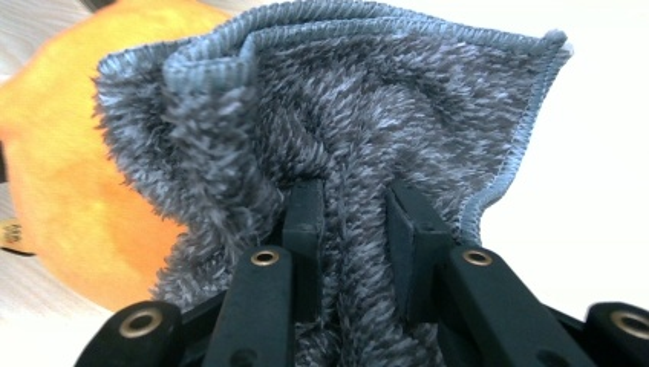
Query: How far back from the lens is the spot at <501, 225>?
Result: Approximately 0.179 m.
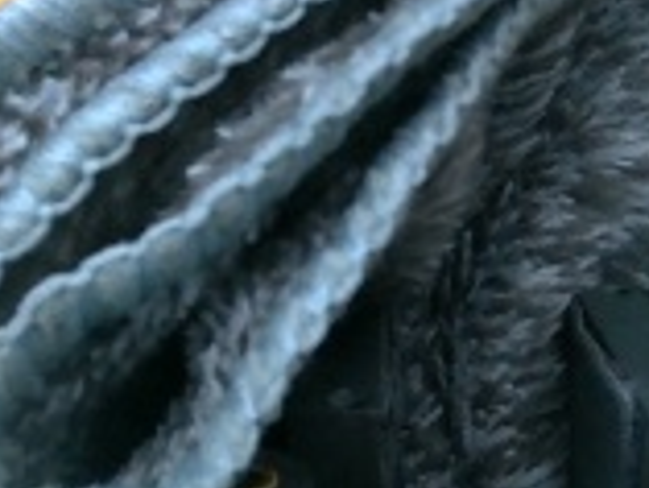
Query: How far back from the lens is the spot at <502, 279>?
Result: Approximately 0.105 m.
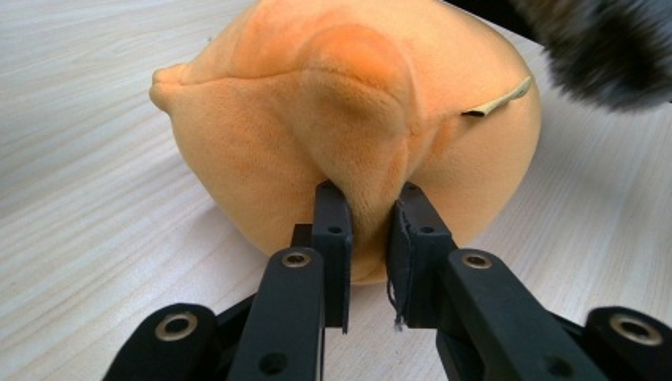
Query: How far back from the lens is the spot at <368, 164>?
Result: Approximately 0.090 m.
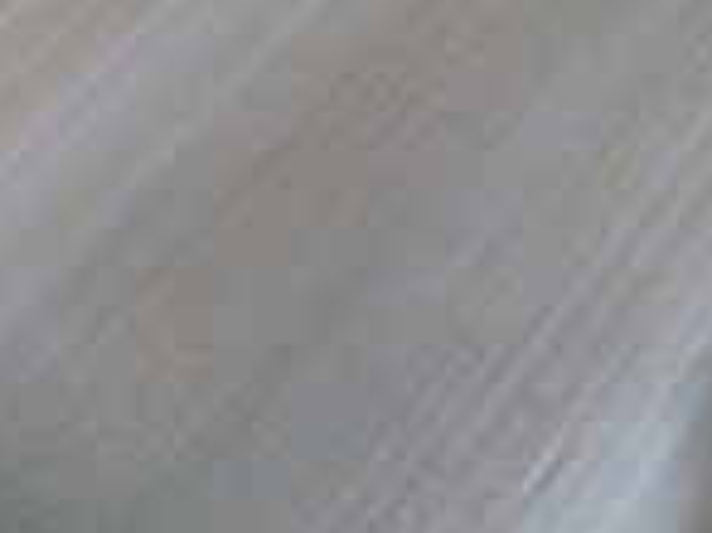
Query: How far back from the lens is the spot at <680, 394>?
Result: Approximately 0.107 m.
